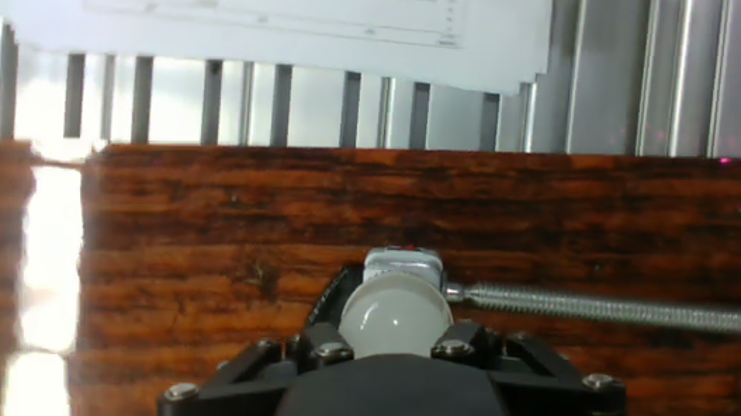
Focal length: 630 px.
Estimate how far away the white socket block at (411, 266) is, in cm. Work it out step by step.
Physical size ~ 4.2 cm
Edges: (364, 262), (442, 270)
Apparent size = sqrt((442 - 364)**2 + (270 - 262)**2) = 78 px
Depth = focal length * physical size / apparent size = 630 * 4.2 / 78 = 33.9 cm
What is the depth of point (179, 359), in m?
0.368
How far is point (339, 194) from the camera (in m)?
0.361
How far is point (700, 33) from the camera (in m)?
0.352
